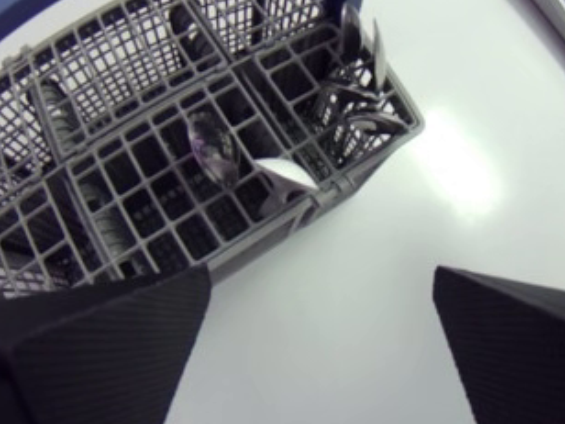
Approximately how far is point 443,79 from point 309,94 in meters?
0.201

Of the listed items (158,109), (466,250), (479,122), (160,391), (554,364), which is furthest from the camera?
(479,122)

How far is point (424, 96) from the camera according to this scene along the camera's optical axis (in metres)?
0.321

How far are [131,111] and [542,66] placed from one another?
38.2 cm

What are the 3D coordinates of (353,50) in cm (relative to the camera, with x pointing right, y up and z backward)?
(3.2, 7.5, -18.1)

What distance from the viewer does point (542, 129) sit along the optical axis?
0.324m

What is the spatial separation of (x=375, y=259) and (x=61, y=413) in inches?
10.20

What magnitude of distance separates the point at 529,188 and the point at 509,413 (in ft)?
0.982

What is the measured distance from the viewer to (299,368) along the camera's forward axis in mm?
271

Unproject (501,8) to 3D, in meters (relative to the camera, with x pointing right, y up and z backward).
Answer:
(0.228, 0.212, -0.354)

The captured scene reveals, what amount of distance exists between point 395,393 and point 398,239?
114 mm

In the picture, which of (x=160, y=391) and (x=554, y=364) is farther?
(x=160, y=391)

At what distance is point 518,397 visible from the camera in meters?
0.066

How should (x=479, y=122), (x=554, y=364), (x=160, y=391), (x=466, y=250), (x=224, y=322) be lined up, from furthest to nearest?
1. (x=479, y=122)
2. (x=466, y=250)
3. (x=224, y=322)
4. (x=160, y=391)
5. (x=554, y=364)

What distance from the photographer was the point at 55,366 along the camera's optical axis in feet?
0.166

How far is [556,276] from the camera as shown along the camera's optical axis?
0.295m

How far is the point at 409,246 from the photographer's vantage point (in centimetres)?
29.3

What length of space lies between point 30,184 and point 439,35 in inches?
13.59

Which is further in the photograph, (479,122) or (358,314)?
(479,122)

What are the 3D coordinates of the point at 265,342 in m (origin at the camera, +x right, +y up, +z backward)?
(-0.013, -0.089, -0.273)

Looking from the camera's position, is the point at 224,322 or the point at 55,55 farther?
the point at 224,322

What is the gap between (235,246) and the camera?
168mm

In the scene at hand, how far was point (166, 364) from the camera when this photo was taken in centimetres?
8.5
